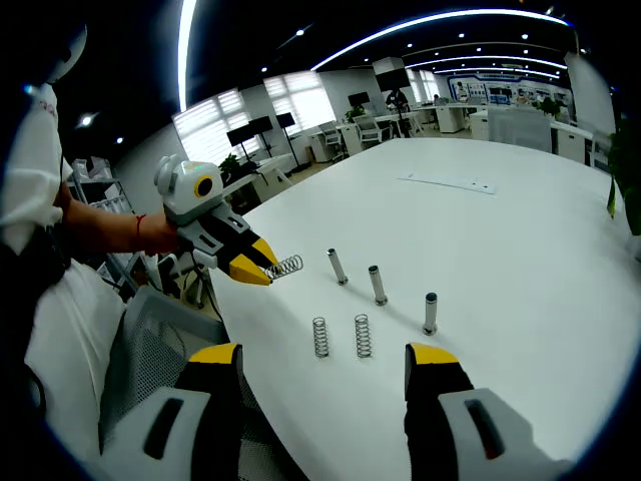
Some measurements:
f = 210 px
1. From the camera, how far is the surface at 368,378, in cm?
That's 18.8 cm.
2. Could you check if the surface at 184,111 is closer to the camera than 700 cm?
Yes
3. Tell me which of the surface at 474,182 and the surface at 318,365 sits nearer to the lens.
The surface at 318,365 is in front.
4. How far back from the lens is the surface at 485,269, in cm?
Estimated at 23.3 cm.
